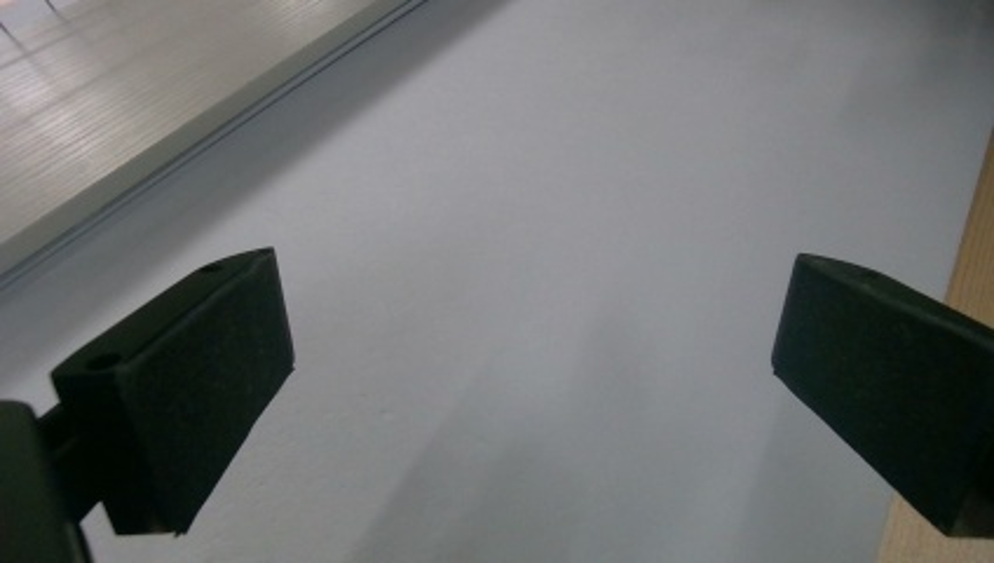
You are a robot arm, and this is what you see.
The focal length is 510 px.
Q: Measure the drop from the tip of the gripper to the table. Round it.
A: I'd estimate 0.05 metres.
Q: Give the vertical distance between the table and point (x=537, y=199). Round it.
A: It's 0.00 metres up.
